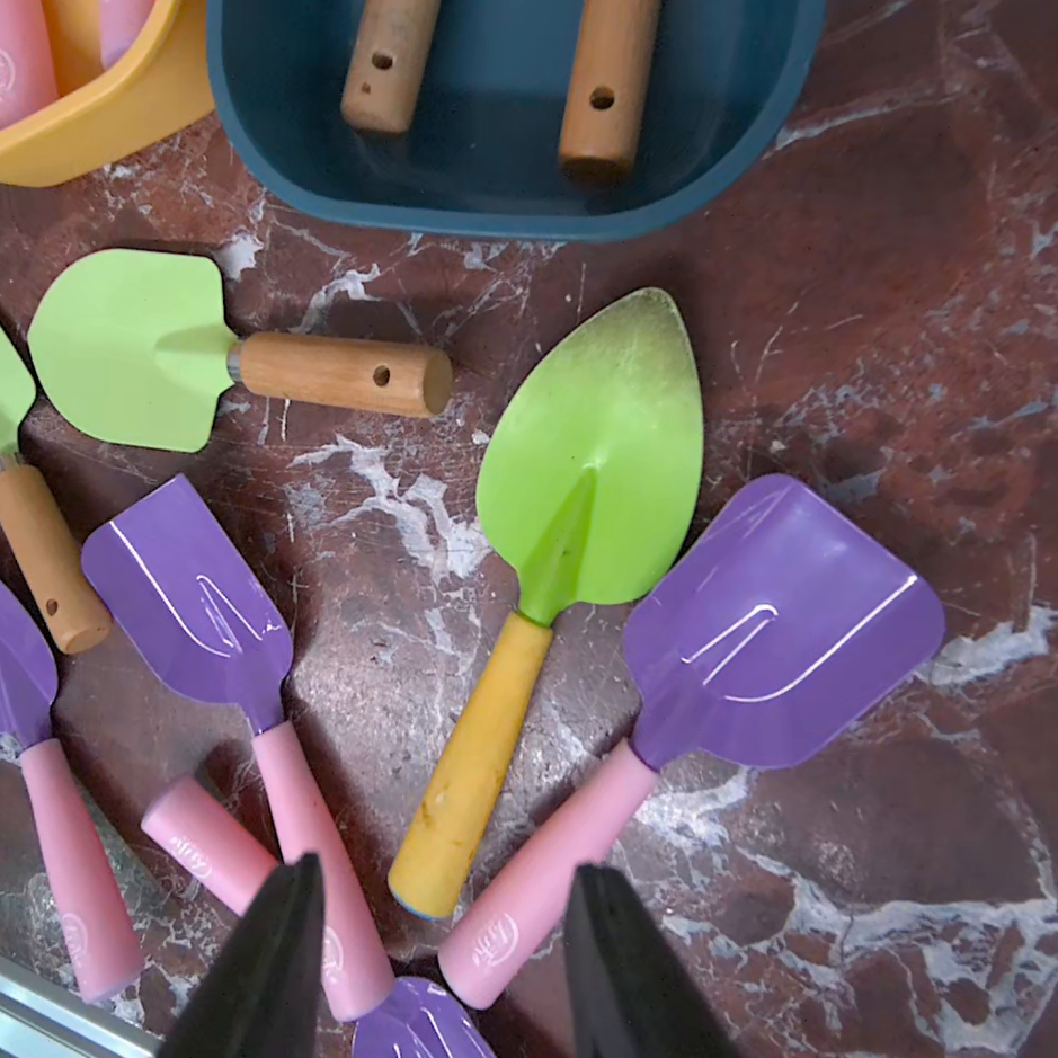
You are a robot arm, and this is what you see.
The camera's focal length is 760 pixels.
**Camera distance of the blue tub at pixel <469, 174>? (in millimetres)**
265 mm

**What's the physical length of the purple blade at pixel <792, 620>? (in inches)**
3.9 in

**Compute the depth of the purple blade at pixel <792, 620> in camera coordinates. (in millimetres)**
237 mm

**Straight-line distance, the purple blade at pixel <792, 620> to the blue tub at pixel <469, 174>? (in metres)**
0.174 m

